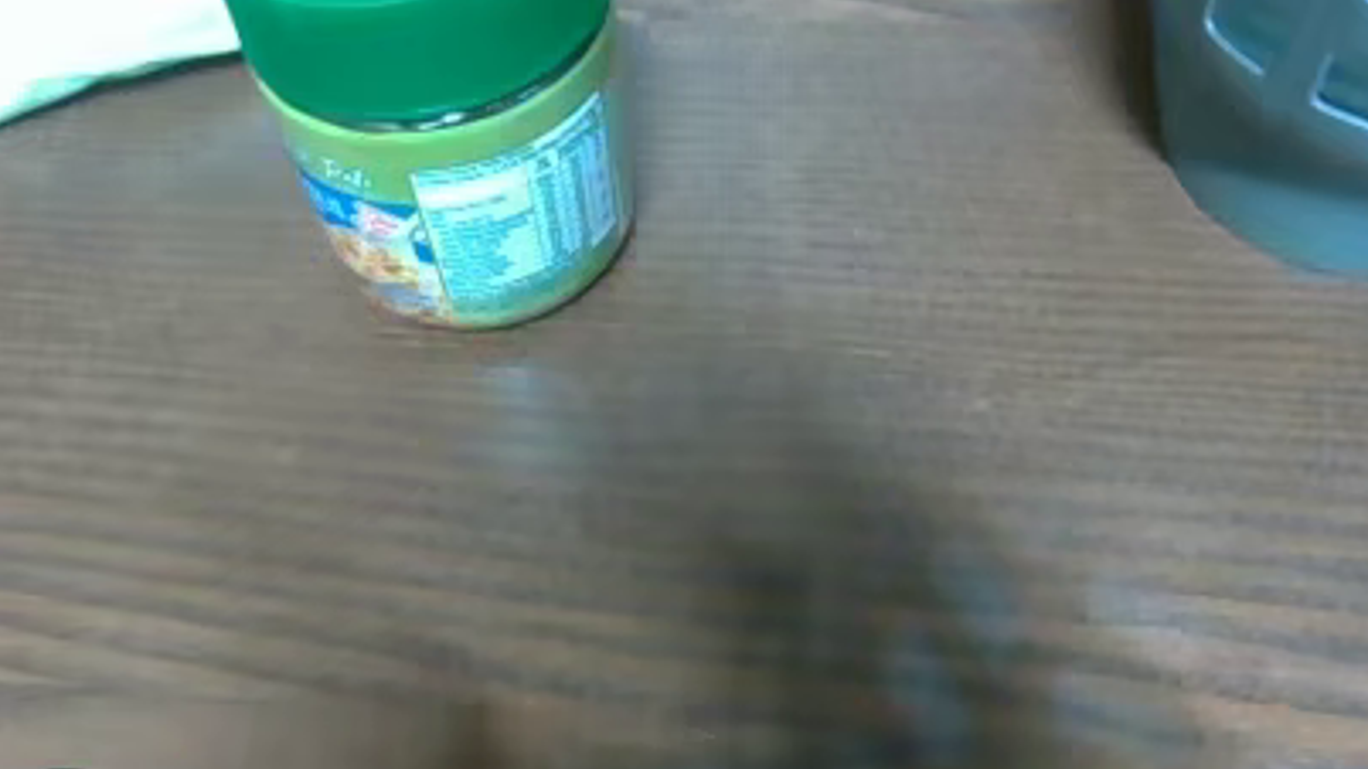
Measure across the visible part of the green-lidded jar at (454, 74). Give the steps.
Actual span ≈ 6.1 cm
Endpoints: (264, 90), (610, 61)
Span in the image = √((610 - 264)² + (90 - 61)²) = 347 px
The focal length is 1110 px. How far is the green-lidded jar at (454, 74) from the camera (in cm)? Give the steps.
Depth = focal length · actual span / span in the image = 1110 · 6.1 / 347 = 19.5 cm
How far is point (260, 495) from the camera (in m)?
0.219
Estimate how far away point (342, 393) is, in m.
0.231
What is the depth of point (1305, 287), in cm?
22.8
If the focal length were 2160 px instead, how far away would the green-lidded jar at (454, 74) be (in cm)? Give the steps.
Depth = focal length · actual span / span in the image = 2160 · 6.1 / 347 = 38.0 cm
